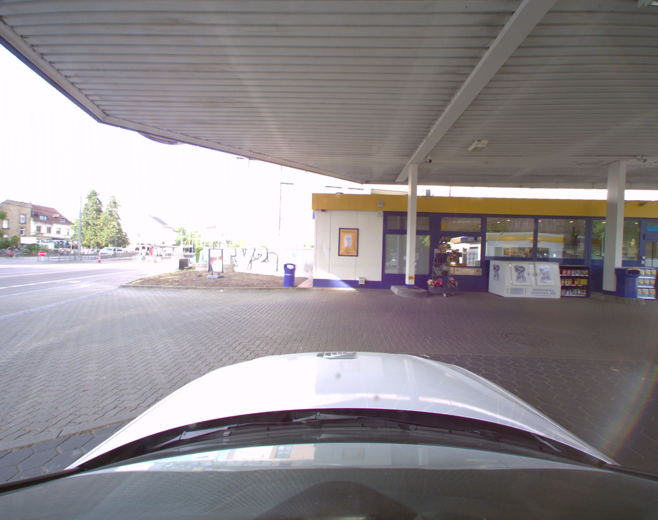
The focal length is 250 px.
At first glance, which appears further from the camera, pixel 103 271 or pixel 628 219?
pixel 103 271

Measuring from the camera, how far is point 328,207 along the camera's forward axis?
9.27 m

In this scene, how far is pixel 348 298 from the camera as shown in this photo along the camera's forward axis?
774 cm

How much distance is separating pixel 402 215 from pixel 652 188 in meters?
11.0

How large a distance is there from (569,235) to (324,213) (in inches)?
570

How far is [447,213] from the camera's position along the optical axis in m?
9.24

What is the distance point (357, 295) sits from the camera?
8.14m

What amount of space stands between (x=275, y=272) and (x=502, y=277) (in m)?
12.1

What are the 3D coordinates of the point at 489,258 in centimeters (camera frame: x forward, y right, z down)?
(922, 582, -2)

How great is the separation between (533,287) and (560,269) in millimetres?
1594

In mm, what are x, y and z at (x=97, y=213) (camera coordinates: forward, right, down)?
(63079, -60513, -11335)

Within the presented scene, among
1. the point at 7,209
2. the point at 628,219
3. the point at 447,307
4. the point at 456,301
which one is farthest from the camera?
the point at 7,209

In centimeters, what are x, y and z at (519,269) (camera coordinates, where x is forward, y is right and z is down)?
(824, 621, 35)

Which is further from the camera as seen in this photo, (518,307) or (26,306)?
(26,306)

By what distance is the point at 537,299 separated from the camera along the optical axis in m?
8.01

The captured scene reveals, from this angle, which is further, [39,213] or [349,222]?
[39,213]

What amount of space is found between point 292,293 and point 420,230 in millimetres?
5248

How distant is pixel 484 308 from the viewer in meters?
6.61

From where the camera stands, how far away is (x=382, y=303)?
279 inches

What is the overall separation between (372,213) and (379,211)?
0.28 meters

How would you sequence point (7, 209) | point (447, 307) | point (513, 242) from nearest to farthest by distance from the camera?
1. point (447, 307)
2. point (513, 242)
3. point (7, 209)

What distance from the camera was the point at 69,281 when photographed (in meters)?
13.7

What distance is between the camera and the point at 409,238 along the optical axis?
27.6ft
